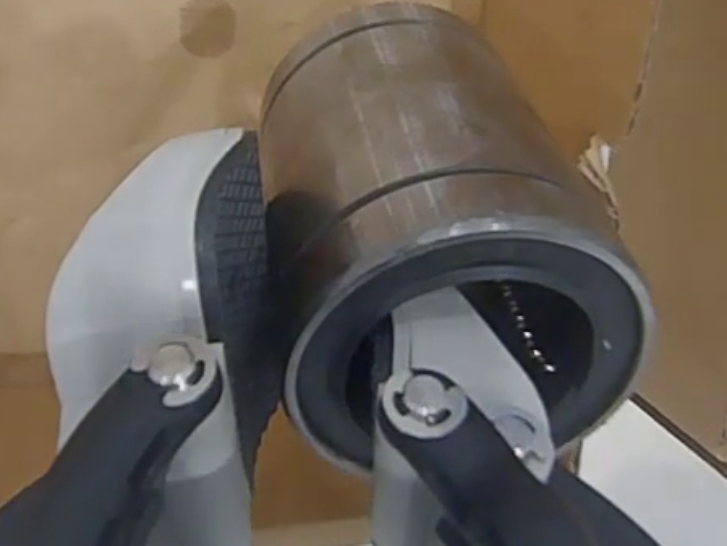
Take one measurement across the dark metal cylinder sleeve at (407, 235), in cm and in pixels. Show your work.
Real span ≈ 5.3 cm
Endpoints: (269, 245), (618, 220)
Span in pixels = √((618 − 269)² + (245 − 220)²) = 350 px
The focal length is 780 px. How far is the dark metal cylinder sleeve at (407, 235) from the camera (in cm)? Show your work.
Depth = focal length × real span / span in pixels = 780 × 5.3 / 350 = 11.8 cm
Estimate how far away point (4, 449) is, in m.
0.17
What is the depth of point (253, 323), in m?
0.12
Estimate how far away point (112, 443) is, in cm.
8.8
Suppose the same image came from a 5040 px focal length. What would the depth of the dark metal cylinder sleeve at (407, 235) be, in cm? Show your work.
Depth = focal length × real span / span in pixels = 5040 × 5.3 / 350 = 76.3 cm
